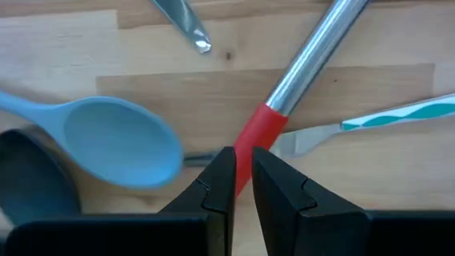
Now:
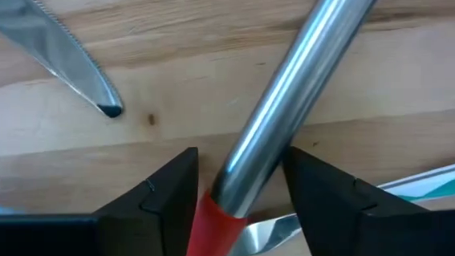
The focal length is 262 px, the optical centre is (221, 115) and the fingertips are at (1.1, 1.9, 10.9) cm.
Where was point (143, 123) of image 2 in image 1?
[222, 58]
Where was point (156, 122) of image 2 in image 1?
[231, 58]
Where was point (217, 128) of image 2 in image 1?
[271, 65]
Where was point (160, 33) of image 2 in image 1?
out of view
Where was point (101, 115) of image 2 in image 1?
[196, 51]
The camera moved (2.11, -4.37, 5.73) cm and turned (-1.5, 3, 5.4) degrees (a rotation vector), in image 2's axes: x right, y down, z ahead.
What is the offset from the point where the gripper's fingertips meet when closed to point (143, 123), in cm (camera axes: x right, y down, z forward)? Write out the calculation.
In image 1: (222, 58)
Lens distortion: small
Without the rotation = (222, 58) rotated by (1.5, -3, -5.4) degrees = (203, 51)
Disparity in y = 51 − 123 = -72 px
Pixels from centre = 51 − 115 = -64 px
Depth = (focal length × move down − pixels from centre × move ahead) / disparity = (262 × (-4.37) − (-64) × 5.73) / (-72) = (-1144.94 − (-366.72)) / (-72) = -778.22 / (-72) = 10.8 cm
Right of the camera = (x − centre x) × depth / focal length = (143 − 221) × 10.8 / 262 = -3.2 cm
Down from the camera = (y − centre y) × depth / focal length = (123 − 115) × 10.8 / 262 = 0.3 cm
From the fingertips = (right, down, depth) − fingertips = (-3.2, 0.3, 10.8) − (1.1, 1.9, 10.9) = (-4.3, -1.6, -0.1) cm
Would closing now pinch that exact spot? maybe
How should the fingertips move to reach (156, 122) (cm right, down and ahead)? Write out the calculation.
In image 1: (231, 58)
Lens distortion: small
Without the rotation = (231, 58) rotated by (1.5, -3, -5.4) degrees = (212, 51)
Disparity in y = 51 − 122 = -71 px
Pixels from centre = 51 − 115 = -64 px
Depth = (focal length × move down − pixels from centre × move ahead) / disparity = (262 × (-4.37) − (-64) × 5.73) / (-71) = (-1144.94 − (-366.72)) / (-71) = -778.22 / (-71) = 11.0 cm
Right of the camera = (x − centre x) × depth / focal length = (156 − 221) × 11.0 / 262 = -2.7 cm
Down from the camera = (y − centre y) × depth / focal length = (122 − 115) × 11.0 / 262 = 0.3 cm
From the fingertips = (right, down, depth) − fingertips = (-2.7, 0.3, 11.0) − (1.1, 1.9, 10.9) = (-3.8, -1.6, 0.1) cm
Would closing now pinch that exact spot? maybe
